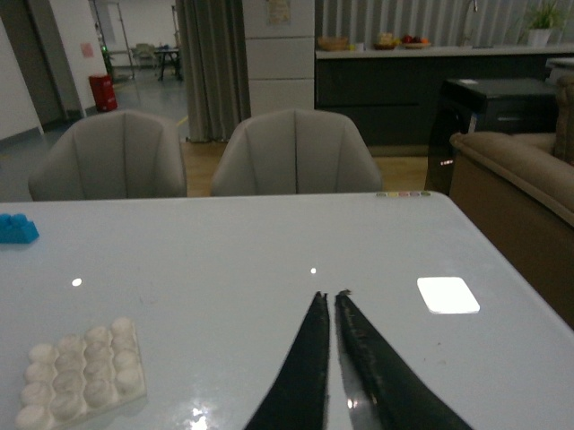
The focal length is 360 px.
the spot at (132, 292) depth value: 597mm
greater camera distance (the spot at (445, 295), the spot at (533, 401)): the spot at (445, 295)
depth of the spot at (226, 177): 945mm
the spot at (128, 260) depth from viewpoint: 684mm
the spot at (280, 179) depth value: 984mm
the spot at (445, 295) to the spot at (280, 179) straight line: 545mm
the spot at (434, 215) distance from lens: 813mm
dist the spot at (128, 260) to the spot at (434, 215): 660mm
